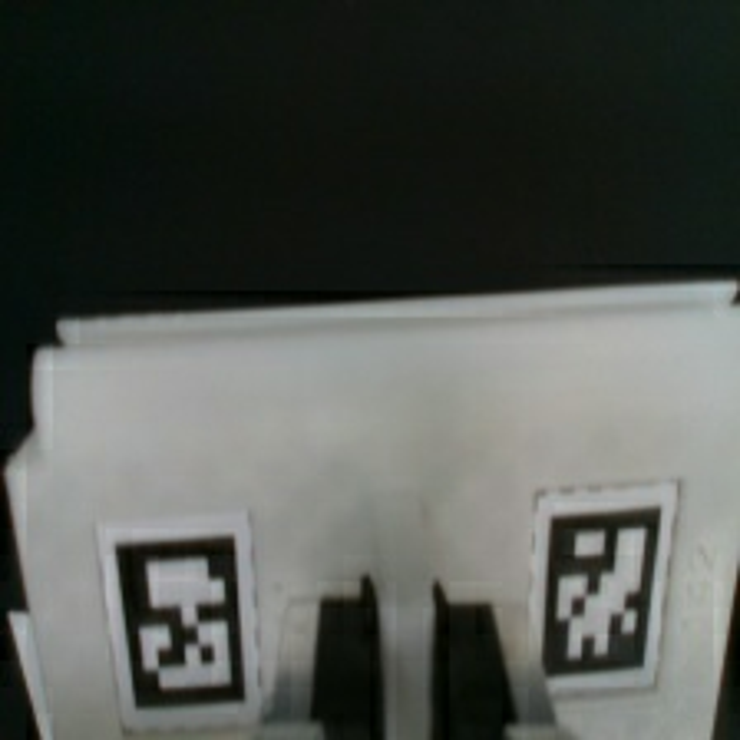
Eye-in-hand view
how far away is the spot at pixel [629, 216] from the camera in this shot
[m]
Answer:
0.129
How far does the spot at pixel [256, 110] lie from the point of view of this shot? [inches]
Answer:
5.4
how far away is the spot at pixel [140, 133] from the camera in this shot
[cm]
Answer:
14.5
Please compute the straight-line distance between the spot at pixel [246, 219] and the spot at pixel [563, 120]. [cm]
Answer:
8.4
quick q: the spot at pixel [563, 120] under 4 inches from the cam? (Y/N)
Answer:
N.
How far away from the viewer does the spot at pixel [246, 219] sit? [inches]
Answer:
5.7
